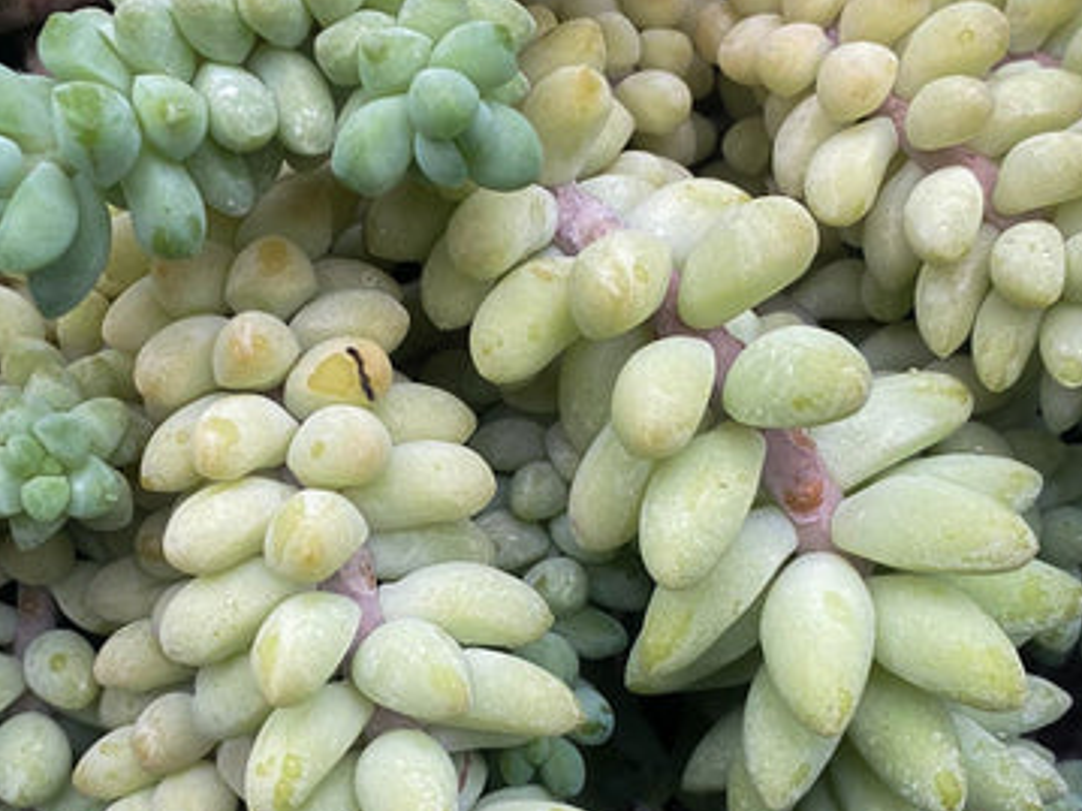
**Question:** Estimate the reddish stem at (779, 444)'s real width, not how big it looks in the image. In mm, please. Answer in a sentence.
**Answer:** A gripper closing on the reddish stem at (779, 444) needs an opening of about 6 mm.

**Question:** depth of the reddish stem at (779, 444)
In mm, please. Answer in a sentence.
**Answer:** The distance between the camera and the reddish stem at (779, 444) comes out to 369 mm.

